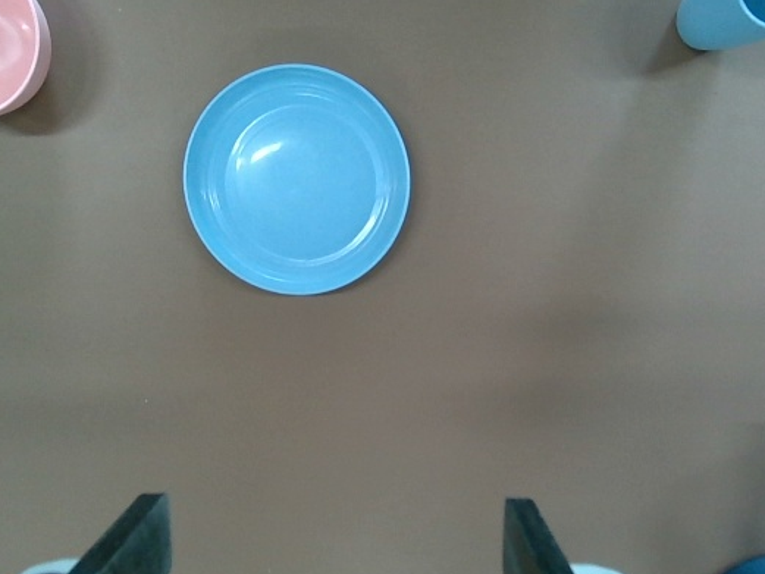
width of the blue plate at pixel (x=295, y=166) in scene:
20.0 centimetres
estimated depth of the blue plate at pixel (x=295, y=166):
51.3 centimetres
